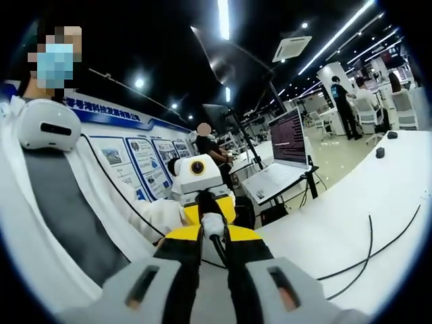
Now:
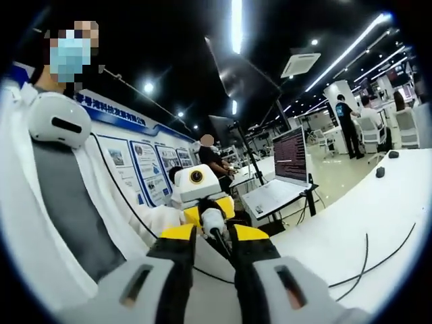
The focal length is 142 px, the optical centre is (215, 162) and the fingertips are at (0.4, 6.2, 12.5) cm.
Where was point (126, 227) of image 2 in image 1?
[126, 225]
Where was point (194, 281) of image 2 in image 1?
[200, 282]
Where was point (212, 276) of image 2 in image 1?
[219, 266]
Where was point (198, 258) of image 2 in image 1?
[204, 250]
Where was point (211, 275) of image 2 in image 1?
[218, 265]
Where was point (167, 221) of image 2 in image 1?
[167, 214]
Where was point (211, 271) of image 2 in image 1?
[218, 261]
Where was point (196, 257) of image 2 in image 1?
[203, 254]
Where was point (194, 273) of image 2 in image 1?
[202, 270]
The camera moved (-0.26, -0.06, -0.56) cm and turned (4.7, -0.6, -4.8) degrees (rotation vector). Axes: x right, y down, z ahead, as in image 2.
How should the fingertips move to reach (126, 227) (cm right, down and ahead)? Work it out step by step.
Same point in image 1: (126, 225)
Lens distortion: too large to triangulate
Depth by eye ≈ 23.4 cm
Right of the camera ≈ -18.9 cm
Down from the camera ≈ 13.8 cm
Offset = (right, down, depth) - fingertips = (-18.9, 13.8, 23.4) - (0.4, 6.2, 12.5) = (-19.3, 7.6, 10.9) cm
Would the fingertips close on that exact spot? no
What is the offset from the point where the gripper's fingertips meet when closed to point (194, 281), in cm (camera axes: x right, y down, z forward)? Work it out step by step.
Same point in image 1: (200, 282)
Lens distortion: too large to triangulate
Depth by eye ≈ 23.3 cm
Right of the camera ≈ -4.8 cm
Down from the camera ≈ 26.7 cm
Offset = (right, down, depth) - fingertips = (-4.8, 26.7, 23.3) - (0.4, 6.2, 12.5) = (-5.2, 20.5, 10.8) cm
Would the fingertips close on that exact spot? no
